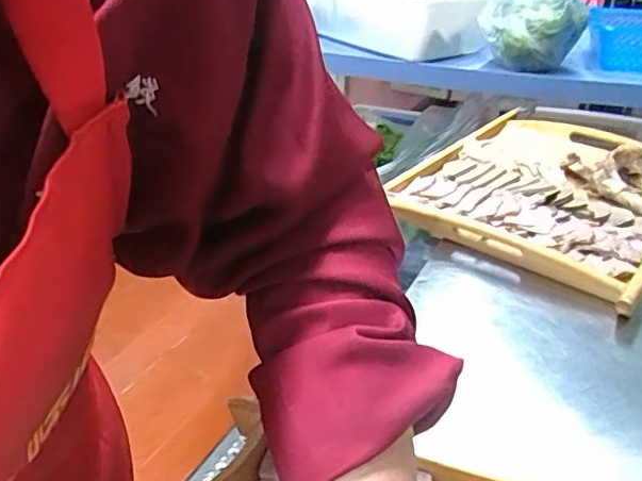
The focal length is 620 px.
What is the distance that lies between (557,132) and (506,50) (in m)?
0.19

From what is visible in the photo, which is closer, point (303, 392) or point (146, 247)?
point (303, 392)

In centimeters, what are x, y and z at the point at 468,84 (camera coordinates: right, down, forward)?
(29.1, -30.7, 120.6)

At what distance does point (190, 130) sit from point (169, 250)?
74mm

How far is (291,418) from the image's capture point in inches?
10.54

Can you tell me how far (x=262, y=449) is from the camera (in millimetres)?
391

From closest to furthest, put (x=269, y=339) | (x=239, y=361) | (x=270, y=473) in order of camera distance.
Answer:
(x=269, y=339) < (x=270, y=473) < (x=239, y=361)

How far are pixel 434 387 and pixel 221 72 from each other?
0.16 m

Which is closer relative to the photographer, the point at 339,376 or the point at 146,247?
the point at 339,376

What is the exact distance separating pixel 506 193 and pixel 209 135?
22.39 inches

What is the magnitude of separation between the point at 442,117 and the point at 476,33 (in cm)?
20.8

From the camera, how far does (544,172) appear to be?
81.7 centimetres

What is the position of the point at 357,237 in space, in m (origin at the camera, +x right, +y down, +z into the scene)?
(0.017, -0.001, 0.292)

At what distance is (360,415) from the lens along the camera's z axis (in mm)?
254

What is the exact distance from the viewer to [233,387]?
164.0cm

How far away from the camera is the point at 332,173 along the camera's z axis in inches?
11.24

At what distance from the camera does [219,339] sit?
171.0 cm

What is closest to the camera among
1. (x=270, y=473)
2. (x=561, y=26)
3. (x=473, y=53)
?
(x=270, y=473)

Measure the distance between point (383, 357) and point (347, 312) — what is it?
1.05 inches

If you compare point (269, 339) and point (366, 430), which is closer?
point (366, 430)

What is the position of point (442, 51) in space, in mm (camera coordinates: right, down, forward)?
(224, -349, 1130)

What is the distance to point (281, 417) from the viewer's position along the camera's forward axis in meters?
0.27

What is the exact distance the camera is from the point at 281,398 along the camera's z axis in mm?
275
